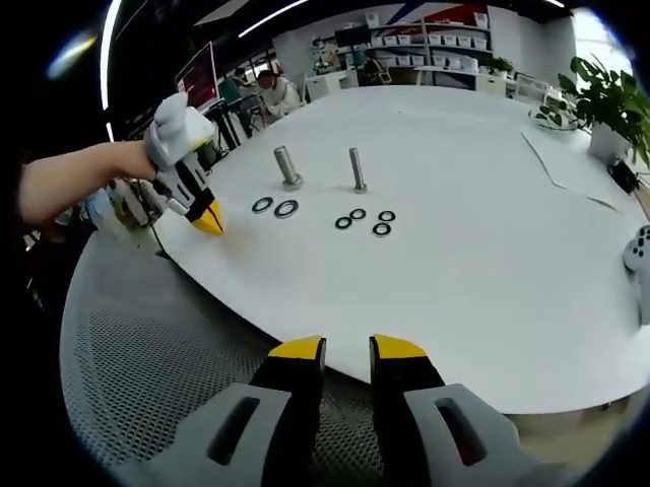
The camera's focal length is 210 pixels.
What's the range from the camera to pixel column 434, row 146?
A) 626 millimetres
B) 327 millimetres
B

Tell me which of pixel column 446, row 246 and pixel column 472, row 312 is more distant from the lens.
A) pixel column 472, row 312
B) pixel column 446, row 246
B

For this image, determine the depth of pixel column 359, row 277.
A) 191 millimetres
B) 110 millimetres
A

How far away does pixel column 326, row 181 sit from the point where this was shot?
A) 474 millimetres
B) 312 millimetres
B

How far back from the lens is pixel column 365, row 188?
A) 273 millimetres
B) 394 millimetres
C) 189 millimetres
A

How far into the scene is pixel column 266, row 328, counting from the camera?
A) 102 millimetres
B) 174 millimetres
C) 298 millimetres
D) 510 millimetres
B

